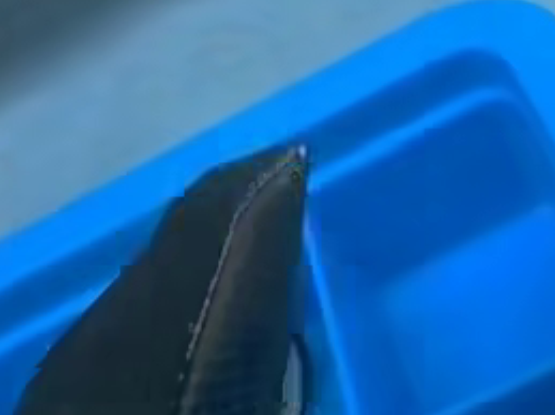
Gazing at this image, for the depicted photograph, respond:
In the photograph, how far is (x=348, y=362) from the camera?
0.511ft

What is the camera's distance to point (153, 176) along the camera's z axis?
0.181 metres

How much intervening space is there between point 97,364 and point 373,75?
0.355 feet

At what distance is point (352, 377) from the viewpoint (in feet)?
0.503

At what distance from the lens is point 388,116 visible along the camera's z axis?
16.7 cm

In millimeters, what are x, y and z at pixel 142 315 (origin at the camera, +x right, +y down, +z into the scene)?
(-11, 9, 73)

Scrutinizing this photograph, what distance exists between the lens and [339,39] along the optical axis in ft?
0.918

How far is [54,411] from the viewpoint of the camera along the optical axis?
68 mm

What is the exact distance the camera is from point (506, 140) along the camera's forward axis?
0.542 ft

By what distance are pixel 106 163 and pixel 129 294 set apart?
0.235 m

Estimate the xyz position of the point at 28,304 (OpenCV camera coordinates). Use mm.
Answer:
(-52, 20, 194)

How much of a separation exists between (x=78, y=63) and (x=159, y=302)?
0.296 metres

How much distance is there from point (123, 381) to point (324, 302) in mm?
99

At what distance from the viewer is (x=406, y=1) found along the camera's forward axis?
0.896 ft

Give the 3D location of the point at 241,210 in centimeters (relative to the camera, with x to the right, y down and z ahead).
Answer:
(-0.3, 0.0, 8.3)

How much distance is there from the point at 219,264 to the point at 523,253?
120 mm

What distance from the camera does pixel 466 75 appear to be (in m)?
0.161
